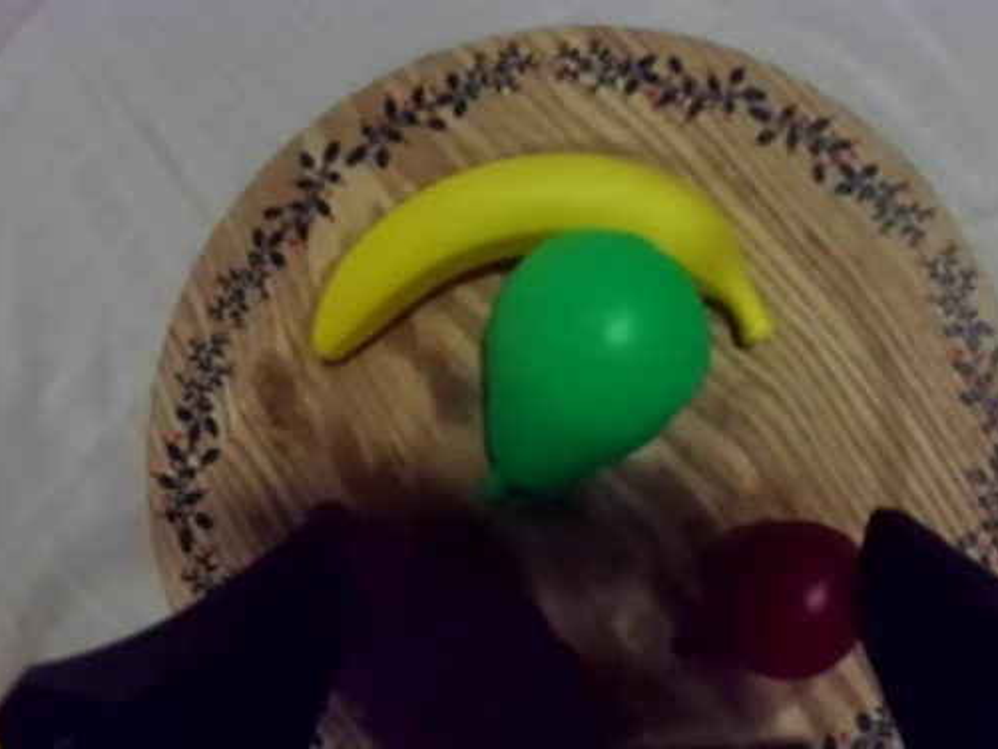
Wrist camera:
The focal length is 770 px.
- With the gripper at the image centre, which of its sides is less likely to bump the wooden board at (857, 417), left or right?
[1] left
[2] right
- 1
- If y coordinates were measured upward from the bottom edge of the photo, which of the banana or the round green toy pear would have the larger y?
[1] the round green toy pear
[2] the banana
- 2
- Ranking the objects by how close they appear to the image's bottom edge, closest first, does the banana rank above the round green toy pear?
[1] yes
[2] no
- 2
